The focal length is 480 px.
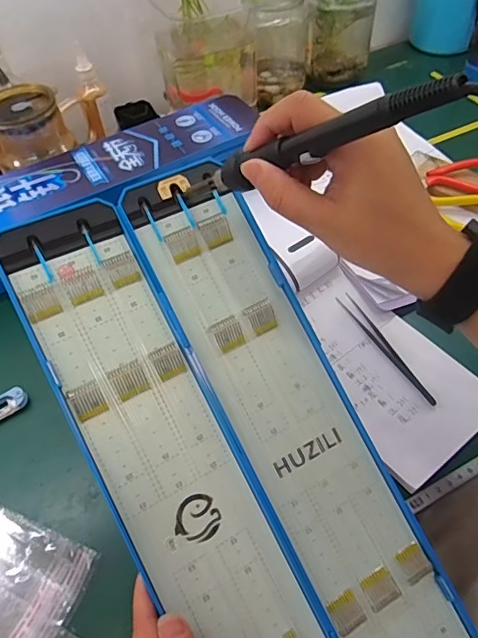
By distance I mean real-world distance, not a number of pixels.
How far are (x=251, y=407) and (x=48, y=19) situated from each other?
51.7 cm

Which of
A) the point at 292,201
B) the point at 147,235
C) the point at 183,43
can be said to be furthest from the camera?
the point at 183,43

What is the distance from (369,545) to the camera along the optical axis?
32.6 cm

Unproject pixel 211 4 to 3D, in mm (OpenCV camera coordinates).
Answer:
(-34, -396, 613)

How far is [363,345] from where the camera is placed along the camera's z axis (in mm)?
429

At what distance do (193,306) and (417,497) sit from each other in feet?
0.706

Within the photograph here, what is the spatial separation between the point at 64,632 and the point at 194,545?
0.103 metres

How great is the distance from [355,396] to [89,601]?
24.8 centimetres

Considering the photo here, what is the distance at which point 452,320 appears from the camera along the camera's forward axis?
0.859 feet

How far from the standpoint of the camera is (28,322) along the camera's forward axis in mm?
308

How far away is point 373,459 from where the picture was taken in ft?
1.120

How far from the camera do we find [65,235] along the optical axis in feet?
1.075

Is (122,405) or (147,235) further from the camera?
(147,235)

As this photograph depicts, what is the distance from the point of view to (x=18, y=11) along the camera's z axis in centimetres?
54.0

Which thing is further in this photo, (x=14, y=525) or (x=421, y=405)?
(x=421, y=405)

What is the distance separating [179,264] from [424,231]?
0.170 metres

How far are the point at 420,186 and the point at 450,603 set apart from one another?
283mm

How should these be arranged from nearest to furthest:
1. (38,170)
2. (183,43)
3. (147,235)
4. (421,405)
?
(147,235) → (421,405) → (38,170) → (183,43)

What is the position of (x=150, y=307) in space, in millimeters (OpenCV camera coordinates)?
(-62, -8, 335)

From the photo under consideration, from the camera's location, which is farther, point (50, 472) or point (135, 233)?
point (50, 472)

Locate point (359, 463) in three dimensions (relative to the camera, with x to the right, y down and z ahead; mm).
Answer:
(86, 104, 339)

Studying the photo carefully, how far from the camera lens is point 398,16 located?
789mm

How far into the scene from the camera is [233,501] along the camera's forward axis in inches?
12.35
